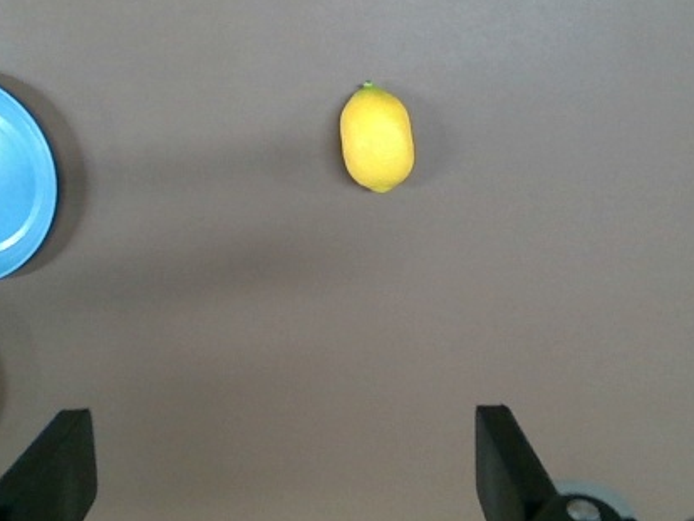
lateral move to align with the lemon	Right by 5.2 cm.
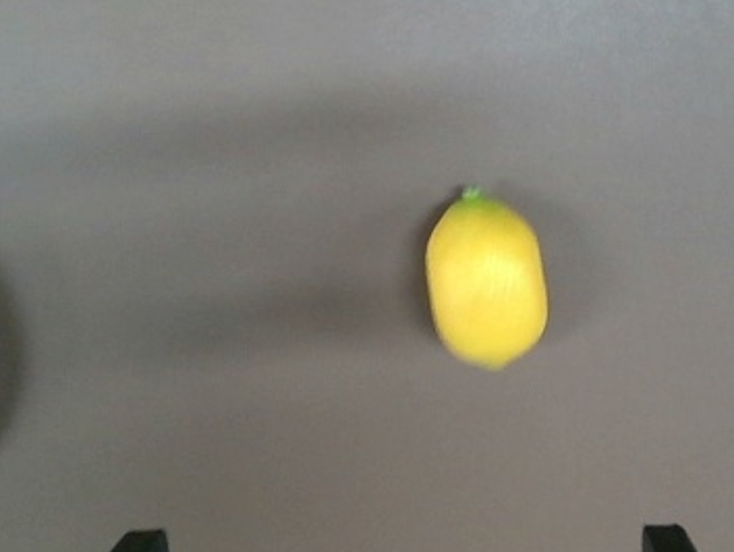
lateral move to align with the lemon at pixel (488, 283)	Right by 2.6 cm.
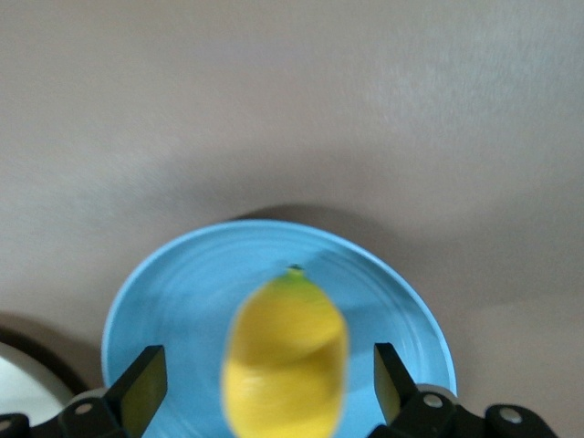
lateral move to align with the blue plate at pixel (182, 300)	Left by 5.7 cm.
